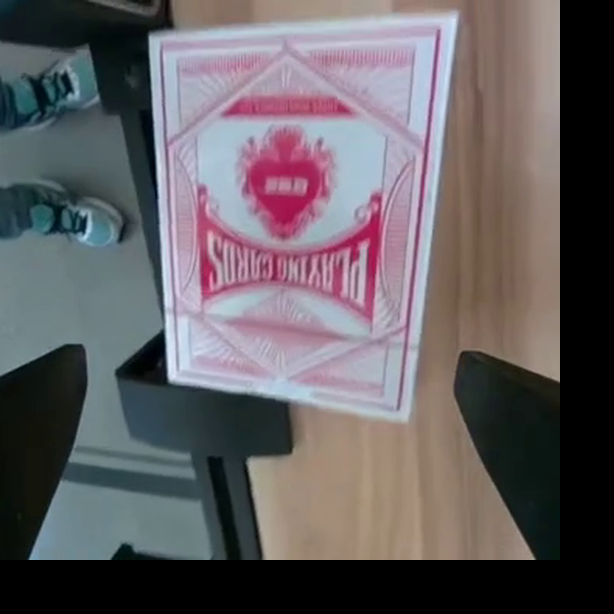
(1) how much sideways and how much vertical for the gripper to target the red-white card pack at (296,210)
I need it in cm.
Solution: 0.5cm to the right; 3.1cm up
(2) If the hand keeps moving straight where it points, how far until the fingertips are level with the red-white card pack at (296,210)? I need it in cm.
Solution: approx. 1.8cm
